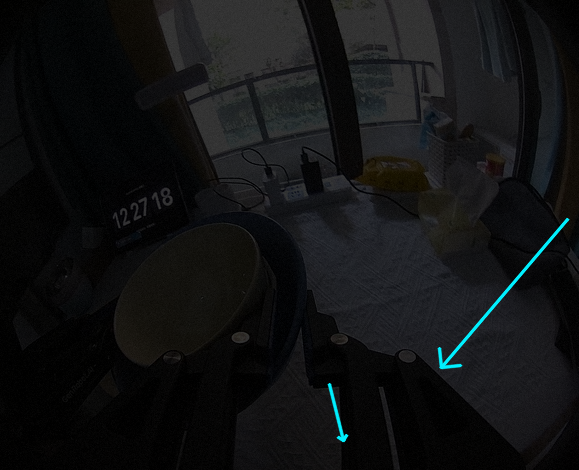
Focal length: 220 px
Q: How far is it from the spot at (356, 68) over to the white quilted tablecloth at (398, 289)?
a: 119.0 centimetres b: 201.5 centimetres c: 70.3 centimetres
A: b
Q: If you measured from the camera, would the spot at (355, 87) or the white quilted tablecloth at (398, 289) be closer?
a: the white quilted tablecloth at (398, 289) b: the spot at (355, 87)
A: a
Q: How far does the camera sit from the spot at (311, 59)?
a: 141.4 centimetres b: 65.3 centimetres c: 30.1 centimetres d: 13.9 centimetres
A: a
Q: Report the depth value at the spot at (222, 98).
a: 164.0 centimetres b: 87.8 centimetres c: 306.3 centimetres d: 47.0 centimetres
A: a
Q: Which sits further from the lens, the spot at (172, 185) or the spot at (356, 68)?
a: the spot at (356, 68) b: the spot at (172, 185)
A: a
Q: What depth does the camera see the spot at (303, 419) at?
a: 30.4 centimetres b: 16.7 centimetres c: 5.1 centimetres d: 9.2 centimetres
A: b
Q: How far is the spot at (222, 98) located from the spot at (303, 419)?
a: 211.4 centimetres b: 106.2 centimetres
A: a
